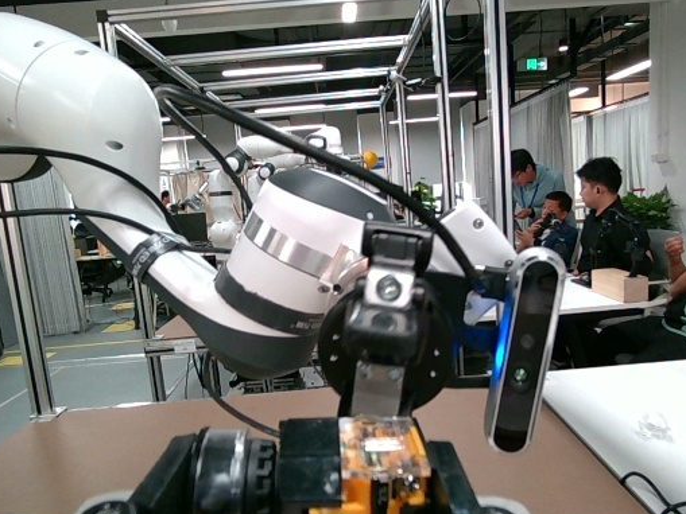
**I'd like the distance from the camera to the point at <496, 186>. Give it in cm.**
Roughly 121.5 cm.

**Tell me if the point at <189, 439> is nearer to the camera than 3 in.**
No.

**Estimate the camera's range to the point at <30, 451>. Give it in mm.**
1082 mm.

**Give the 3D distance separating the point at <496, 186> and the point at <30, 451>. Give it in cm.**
Roughly 117.2 cm.

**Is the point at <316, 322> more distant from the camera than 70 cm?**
No.

